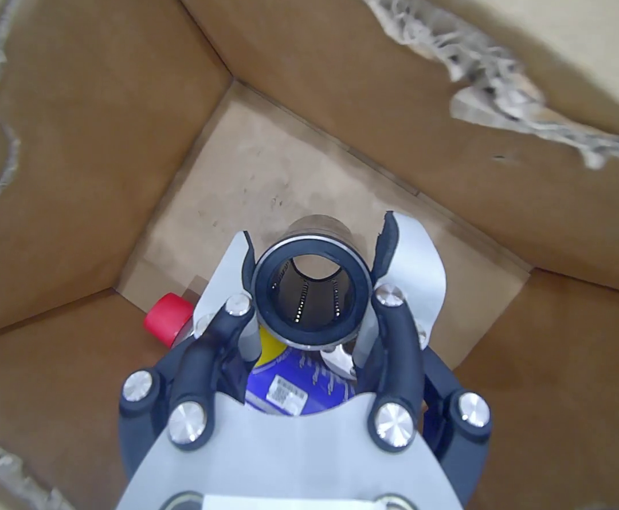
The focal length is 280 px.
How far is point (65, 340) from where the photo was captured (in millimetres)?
172

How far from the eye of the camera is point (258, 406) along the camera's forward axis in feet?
0.582

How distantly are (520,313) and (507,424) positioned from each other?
0.281 feet

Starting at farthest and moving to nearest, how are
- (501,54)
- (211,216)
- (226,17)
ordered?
(211,216) > (226,17) > (501,54)

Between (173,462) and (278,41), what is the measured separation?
0.497ft

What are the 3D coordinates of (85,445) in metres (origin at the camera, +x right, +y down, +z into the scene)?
(-0.113, 0.097, 0.131)

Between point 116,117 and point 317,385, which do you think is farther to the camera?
point 317,385

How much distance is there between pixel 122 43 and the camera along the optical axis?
120 millimetres

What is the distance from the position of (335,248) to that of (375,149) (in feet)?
0.366

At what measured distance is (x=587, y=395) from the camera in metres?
0.122

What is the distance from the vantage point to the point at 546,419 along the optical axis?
0.133 meters

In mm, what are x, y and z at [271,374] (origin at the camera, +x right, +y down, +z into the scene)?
(-26, 78, 183)

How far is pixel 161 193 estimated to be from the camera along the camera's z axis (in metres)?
0.218

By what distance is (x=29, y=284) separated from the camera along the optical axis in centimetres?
15.3

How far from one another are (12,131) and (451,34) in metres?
0.166

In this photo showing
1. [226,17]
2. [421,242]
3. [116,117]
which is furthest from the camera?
[116,117]

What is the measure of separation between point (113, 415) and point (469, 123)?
0.748 ft

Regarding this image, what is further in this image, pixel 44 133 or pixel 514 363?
pixel 514 363

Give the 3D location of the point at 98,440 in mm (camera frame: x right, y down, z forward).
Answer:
(-110, 97, 137)

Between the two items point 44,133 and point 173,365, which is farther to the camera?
point 44,133

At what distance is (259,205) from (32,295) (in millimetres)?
160

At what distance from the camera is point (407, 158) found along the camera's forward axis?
164 mm

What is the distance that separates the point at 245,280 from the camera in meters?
0.101
